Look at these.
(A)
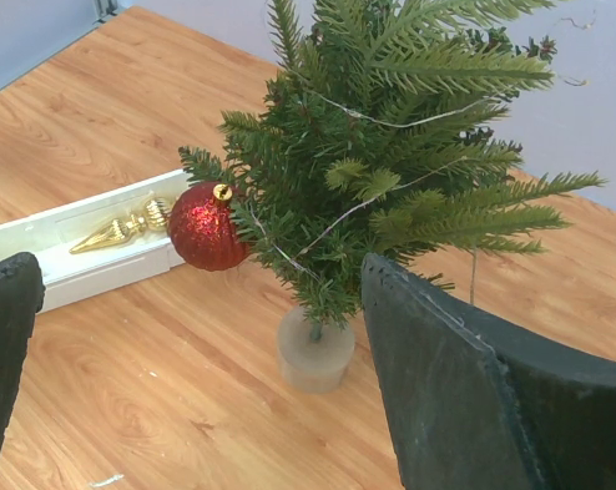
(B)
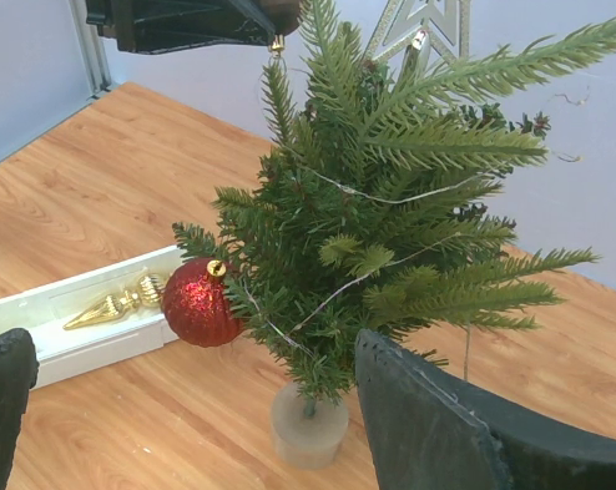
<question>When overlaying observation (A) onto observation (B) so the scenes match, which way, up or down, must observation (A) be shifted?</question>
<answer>down</answer>
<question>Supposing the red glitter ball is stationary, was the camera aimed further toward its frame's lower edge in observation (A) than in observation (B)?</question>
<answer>yes</answer>
